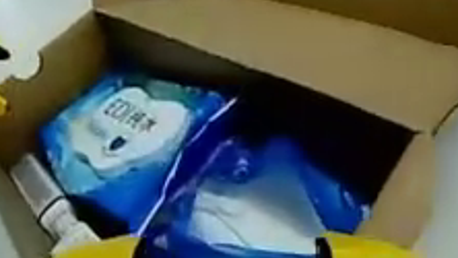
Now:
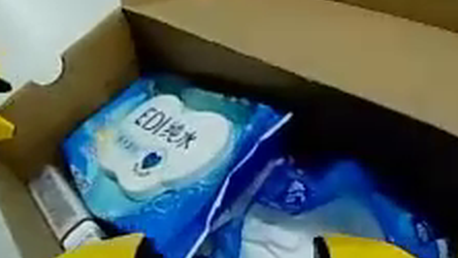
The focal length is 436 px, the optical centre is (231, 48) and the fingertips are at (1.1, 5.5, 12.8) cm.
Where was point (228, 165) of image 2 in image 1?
[181, 144]
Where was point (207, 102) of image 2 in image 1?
[167, 92]
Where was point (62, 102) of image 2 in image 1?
[39, 94]
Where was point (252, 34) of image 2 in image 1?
[209, 32]
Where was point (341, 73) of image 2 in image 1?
[277, 63]
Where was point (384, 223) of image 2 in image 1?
[313, 191]
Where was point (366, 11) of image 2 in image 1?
[310, 11]
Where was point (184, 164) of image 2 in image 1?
[146, 145]
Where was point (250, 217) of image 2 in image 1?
[202, 190]
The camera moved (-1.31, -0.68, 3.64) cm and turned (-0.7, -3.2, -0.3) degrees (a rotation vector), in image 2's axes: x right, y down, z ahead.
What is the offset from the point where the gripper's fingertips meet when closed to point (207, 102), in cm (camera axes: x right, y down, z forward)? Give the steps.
Match in image 1: (167, 92)
Lens distortion: small
Without the rotation = (167, 92) rotated by (0.7, 3.2, 0.3) degrees = (192, 86)
Parallax in y = 86 − 102 = -16 px
Pixels from centre = 86 − 48 = 38 px
Depth = (focal length × move down − pixels from centre × move ahead) / parallax = (436 × (-0.68) − 38 × 3.64) / (-16) = (-296.48 − 138.32) / (-16) = -434.8 / (-16) = 27.2 cm
Right of the camera = (x − centre x) × depth / focal length = (207 − 231) × 27.2 / 436 = -1.5 cm
Down from the camera = (y − centre y) × depth / focal length = (102 − 48) × 27.2 / 436 = 3.4 cm
From the fingertips = (right, down, depth) − fingertips = (-1.5, 3.4, 27.2) − (1.1, 5.5, 12.8) = (-2.6, -2.1, 14.4) cm
Is that point where the fingertips would close? no
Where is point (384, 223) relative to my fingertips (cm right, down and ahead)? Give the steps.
Match in image 1: (313, 191)
Lens distortion: too large to triangulate
Depth by eye ≈ 16.0 cm
Right of the camera ≈ 6.3 cm
Down from the camera ≈ 7.2 cm
From the fingertips = (right, down, depth) − fingertips = (6.3, 7.2, 16.0) − (1.1, 5.5, 12.8) = (5.2, 1.7, 3.2) cm
Is that point where the fingertips would close? no
